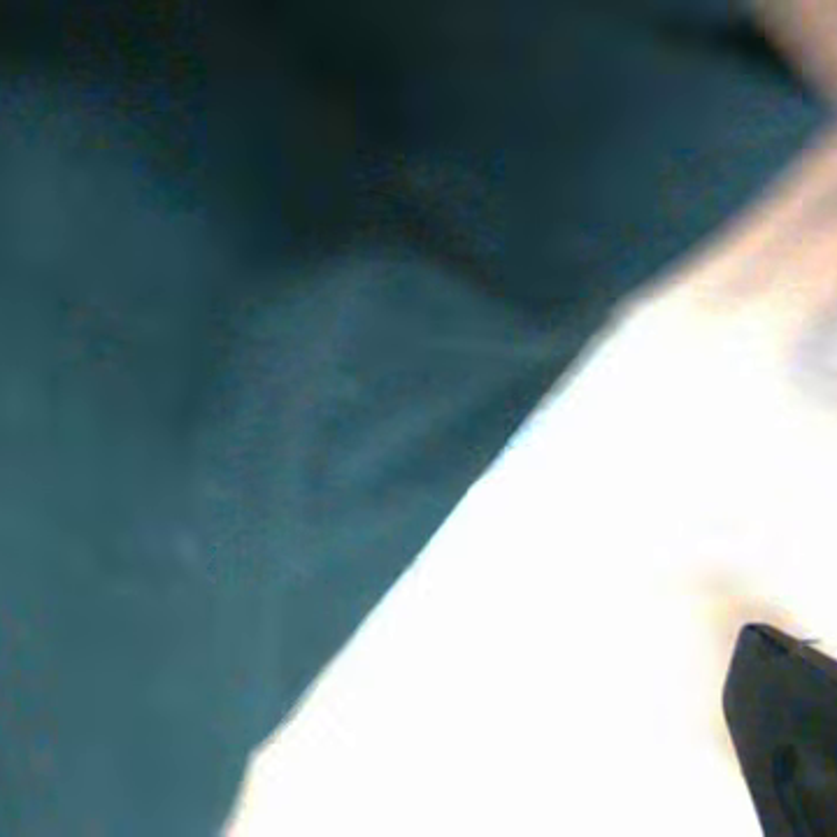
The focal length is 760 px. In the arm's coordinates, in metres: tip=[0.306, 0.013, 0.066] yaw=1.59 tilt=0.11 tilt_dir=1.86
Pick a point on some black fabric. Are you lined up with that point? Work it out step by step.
Black fabric: at (77, 349)
Spot straight below the gripper: (312, 427)
Offset right in the image ≈ -0.050 m
Offset up in the image ≈ 0.021 m
Image right, in the arm's axes = (cos(yaw), sin(yaw)) = (cos(1.59), sin(1.59)) = (-0.019, 1.000)
Image up, in the arm's axes = (-sin(yaw), cos(yaw)) = (-1.000, -0.019)
Move = offset right × image right + offset up × image up = -0.050 × (-0.019, 1.000) + 0.021 × (-1.000, -0.019) = (-0.020, -0.050) m
Goal = tip + move = (0.306, 0.013) + (-0.020, -0.050) = (0.286, -0.037) m
Length of the move = √((-0.020)² + (-0.050)²) = 0.054 m
Lined up (within 0.02 m)? 0.054 ≥ 0.02, so no
